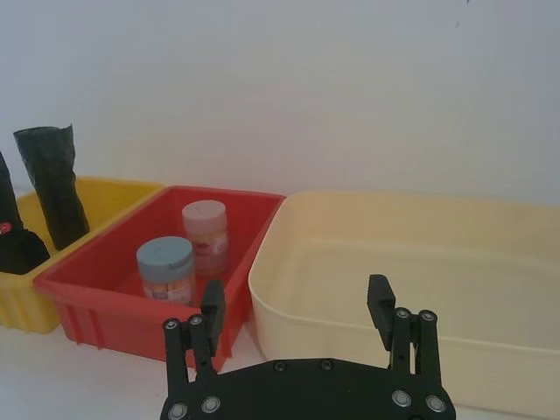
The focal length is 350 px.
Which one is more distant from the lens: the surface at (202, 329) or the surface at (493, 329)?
The surface at (493, 329) is the farther one.
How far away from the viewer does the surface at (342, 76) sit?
17.3 in, roughly.
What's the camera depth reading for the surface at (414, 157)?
Estimated at 18.2 in.
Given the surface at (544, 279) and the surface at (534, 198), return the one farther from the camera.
The surface at (534, 198) sits farther back.
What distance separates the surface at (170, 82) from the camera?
I'd say 20.0 in.
